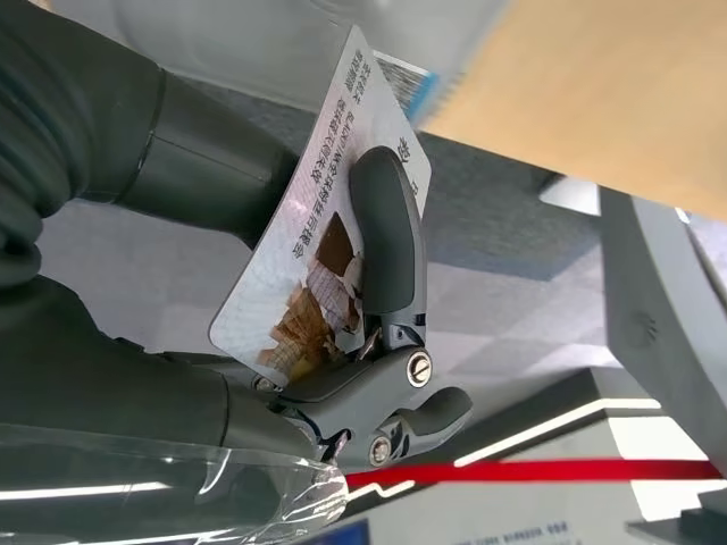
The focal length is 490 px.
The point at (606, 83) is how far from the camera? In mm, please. 209 mm.
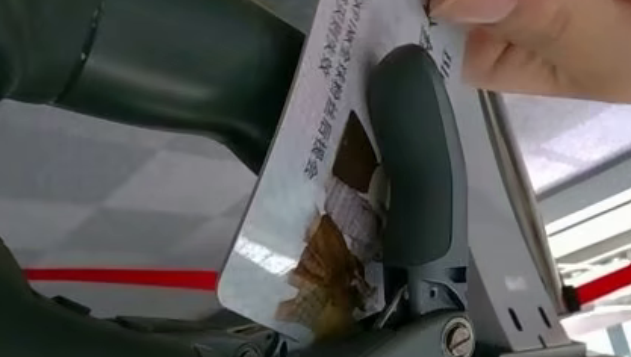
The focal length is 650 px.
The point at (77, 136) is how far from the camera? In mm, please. 2208 mm.
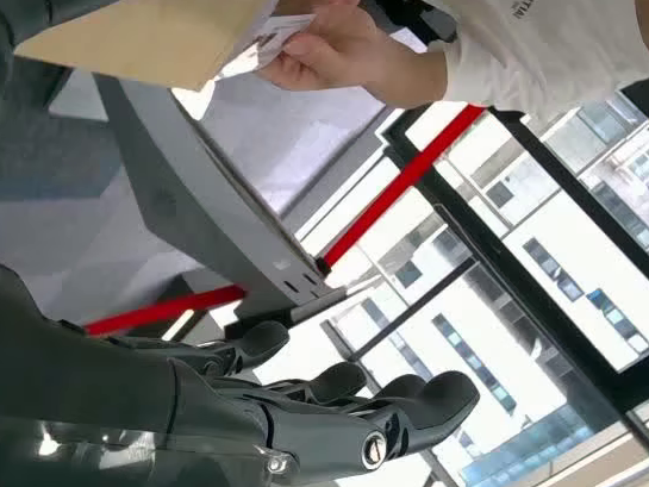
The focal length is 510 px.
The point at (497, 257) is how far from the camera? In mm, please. 3491 mm.
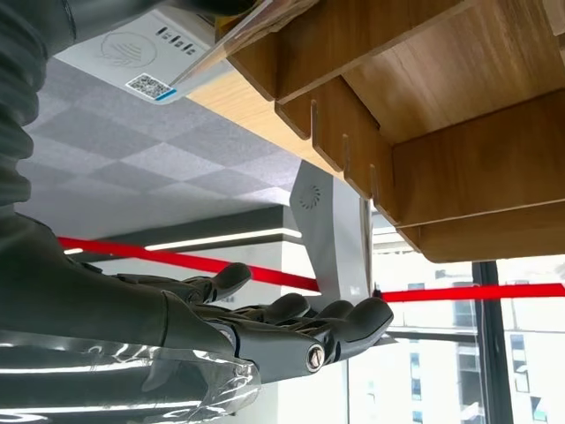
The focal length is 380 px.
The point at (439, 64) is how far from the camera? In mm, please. 175 mm.
